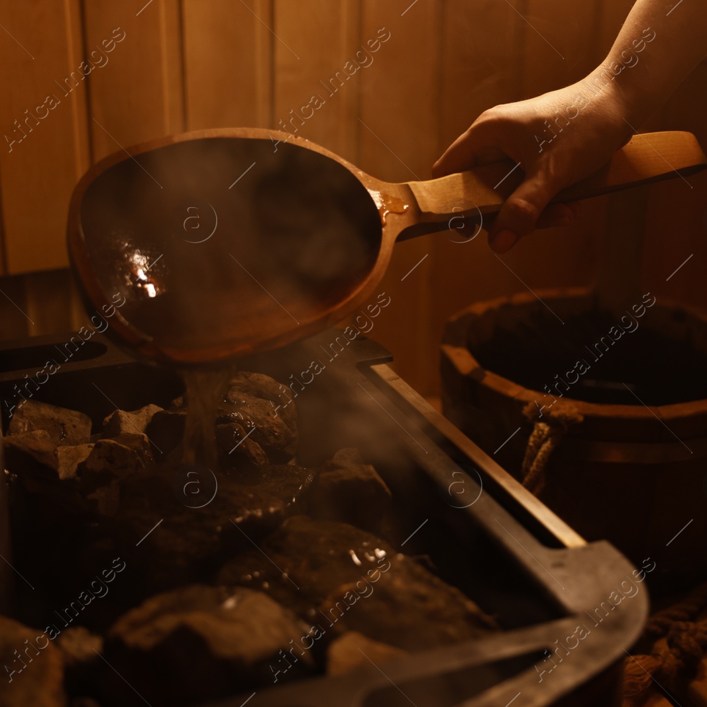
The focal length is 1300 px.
1. The wooden ladle handle located at (605, 179) — depth? Answer in a sentence.
That's 80.2 centimeters.
2. The wooden ladle and the wooden bucket: which of them is farther from the lens? Answer in a sentence.
The wooden bucket is the farther one.
3. Along the viewing direction, how far away is the wet stone located at (355, 586)? Answer in a sentence.
It's about 65.6 centimeters away.
4. How far does the heater stone located at (408, 609) lie from the point of view of this shot? Tell me briefly.
Looks like 64.4 centimeters.
